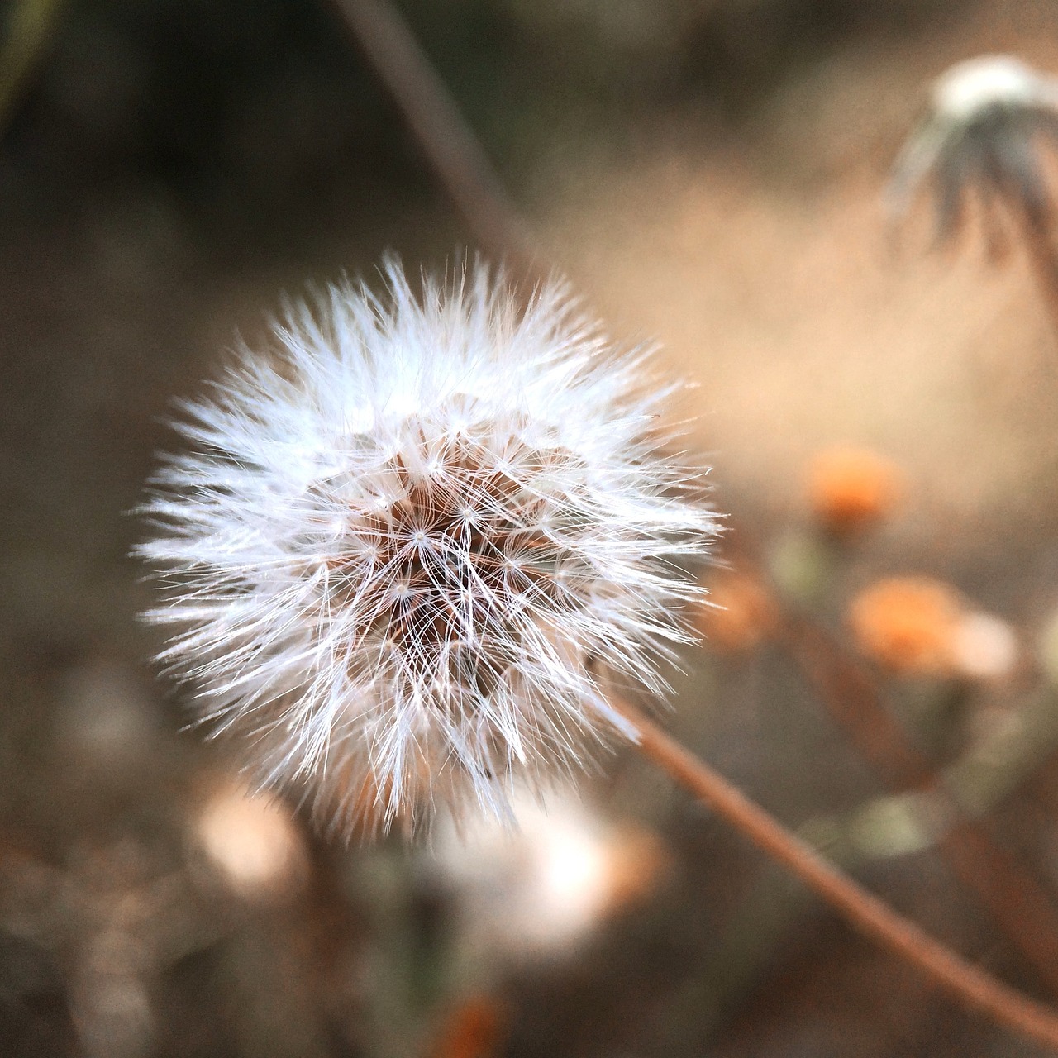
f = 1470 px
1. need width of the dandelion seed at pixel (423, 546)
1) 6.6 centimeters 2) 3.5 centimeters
2) 3.5 centimeters
